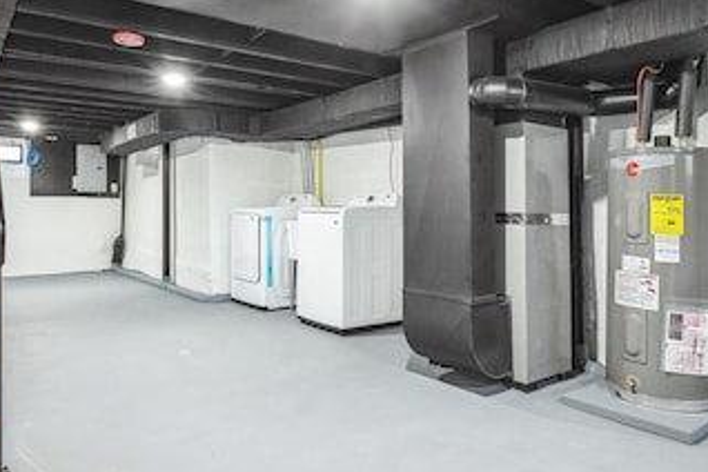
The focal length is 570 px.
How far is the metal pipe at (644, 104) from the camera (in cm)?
285.0
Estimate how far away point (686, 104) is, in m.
2.73
